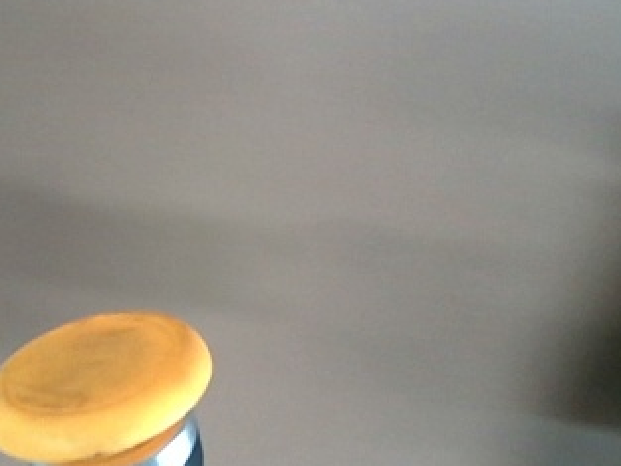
Q1. Along the viewing direction, how far away is the point at [298, 328]? Use a full sentence.
A1. Seen from the camera, the point at [298, 328] lies at a depth of 0.266 meters.

Q2. Along the viewing direction, how far away is the point at [368, 344]? Use a full sentence.
A2. Seen from the camera, the point at [368, 344] lies at a depth of 0.272 meters.

Q3. Along the viewing direction, how far away is the point at [610, 20]? Use a full sentence.
A3. Seen from the camera, the point at [610, 20] lies at a depth of 0.230 meters.

Q4. Along the viewing direction, how far away is the point at [179, 129]? Use a full sentence.
A4. Seen from the camera, the point at [179, 129] lies at a depth of 0.229 meters.

Q5. Along the viewing direction, how far away is the point at [231, 443]? Use a full sentence.
A5. Seen from the camera, the point at [231, 443] lies at a depth of 0.286 meters.

